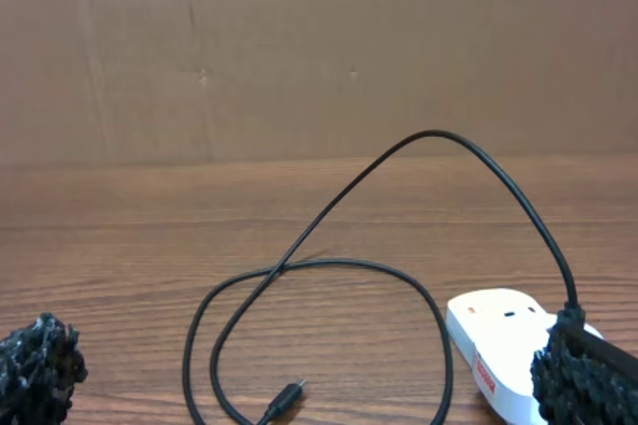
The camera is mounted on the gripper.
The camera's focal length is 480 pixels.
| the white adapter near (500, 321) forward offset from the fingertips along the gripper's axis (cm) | 17.7 |
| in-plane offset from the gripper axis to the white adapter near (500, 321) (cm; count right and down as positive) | [12.3, 15.3] |
